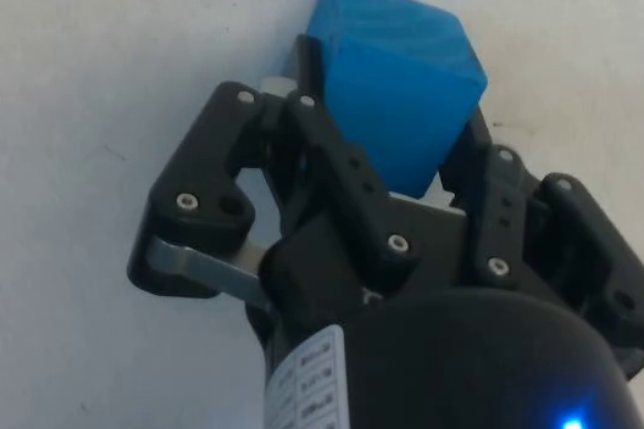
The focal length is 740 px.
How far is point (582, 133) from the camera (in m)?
0.30
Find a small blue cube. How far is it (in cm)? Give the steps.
Pixel: (395, 90)
Opposite edges: (309, 61), (467, 119)
Size in the image = √((467 − 309)² + (119 − 61)²) = 168 px
Actual size ≈ 5.1 cm
Depth = focal length × actual size ÷ size in the image = 740 × 5.1 ÷ 168 = 22.5 cm
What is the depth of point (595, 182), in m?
0.31
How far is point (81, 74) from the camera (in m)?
0.27
